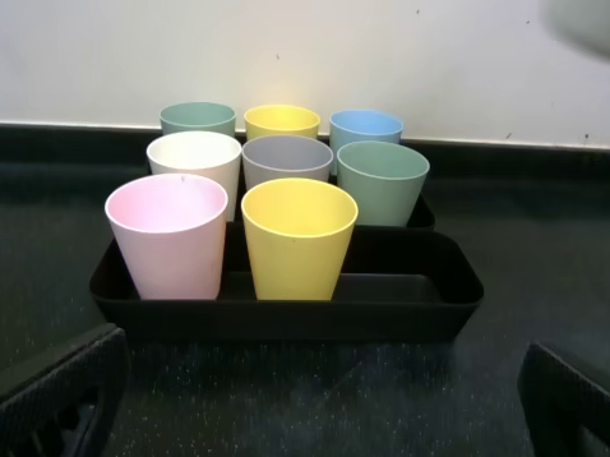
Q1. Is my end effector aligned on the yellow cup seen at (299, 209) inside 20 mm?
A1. nope

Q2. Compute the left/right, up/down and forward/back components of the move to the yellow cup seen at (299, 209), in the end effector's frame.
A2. left: 16 mm / down: 46 mm / forward: 202 mm

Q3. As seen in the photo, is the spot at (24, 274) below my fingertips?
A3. nope

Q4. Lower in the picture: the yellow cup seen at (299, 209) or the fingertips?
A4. the fingertips

